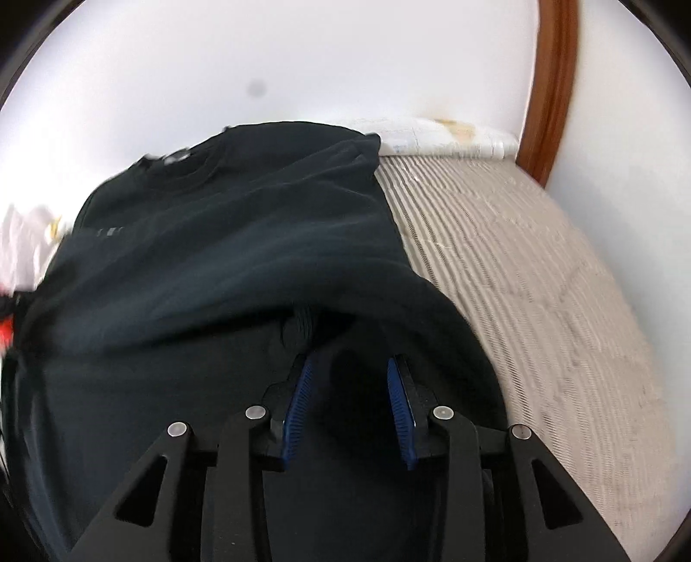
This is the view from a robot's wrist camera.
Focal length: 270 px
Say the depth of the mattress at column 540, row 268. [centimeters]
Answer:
19.8 centimetres
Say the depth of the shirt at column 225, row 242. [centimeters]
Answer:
18.9 centimetres
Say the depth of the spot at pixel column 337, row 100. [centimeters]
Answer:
30.1 centimetres
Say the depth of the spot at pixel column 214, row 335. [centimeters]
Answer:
15.1 centimetres
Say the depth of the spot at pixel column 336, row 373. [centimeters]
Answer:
14.5 centimetres
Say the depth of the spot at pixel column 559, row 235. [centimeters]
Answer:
22.8 centimetres
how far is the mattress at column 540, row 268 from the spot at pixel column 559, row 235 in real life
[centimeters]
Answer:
8.3 centimetres
